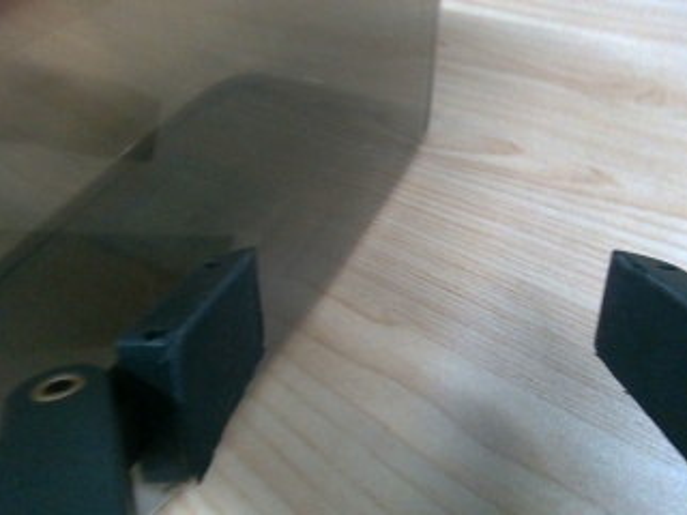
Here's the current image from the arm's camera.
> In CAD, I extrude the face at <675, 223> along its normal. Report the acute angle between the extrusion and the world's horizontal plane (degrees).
90°.
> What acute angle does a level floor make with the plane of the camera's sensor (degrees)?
39°.
